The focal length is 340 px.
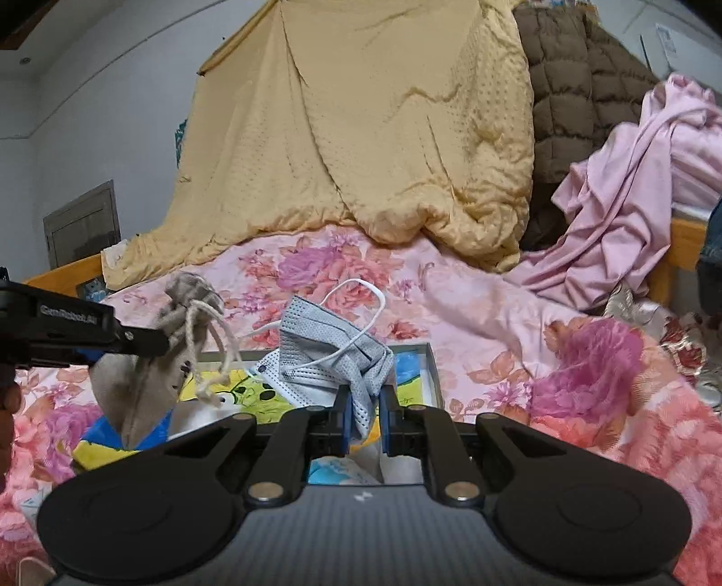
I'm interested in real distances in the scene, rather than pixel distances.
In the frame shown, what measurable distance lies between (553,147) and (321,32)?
895 mm

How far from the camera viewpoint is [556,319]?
313 millimetres

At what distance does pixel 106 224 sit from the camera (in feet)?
4.350

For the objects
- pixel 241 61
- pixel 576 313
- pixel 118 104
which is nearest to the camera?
pixel 576 313

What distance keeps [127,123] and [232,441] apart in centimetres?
180.9

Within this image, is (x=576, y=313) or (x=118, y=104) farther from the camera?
(x=118, y=104)

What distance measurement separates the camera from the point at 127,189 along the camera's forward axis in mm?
1244

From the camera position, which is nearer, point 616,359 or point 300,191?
point 616,359

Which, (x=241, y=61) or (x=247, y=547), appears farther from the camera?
(x=241, y=61)

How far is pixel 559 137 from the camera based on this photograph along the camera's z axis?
0.482m

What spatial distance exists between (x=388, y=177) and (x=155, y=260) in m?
0.609

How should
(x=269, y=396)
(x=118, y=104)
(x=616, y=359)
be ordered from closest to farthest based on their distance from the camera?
1. (x=616, y=359)
2. (x=269, y=396)
3. (x=118, y=104)

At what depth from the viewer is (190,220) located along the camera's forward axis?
0.916m

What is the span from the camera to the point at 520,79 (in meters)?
0.494

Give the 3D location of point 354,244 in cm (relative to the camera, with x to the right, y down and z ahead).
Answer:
(-1.8, -13.9, 66.0)

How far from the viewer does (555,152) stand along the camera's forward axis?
0.492 m

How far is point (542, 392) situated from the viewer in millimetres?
272

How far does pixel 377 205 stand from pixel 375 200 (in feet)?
0.083

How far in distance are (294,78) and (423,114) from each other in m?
0.445

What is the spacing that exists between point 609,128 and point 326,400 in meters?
0.724

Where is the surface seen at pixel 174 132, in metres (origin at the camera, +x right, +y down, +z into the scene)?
(-0.820, -0.782, 1.121)

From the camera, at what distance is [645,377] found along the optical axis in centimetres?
15.1

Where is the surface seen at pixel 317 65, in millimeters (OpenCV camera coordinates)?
(-147, -788, 842)
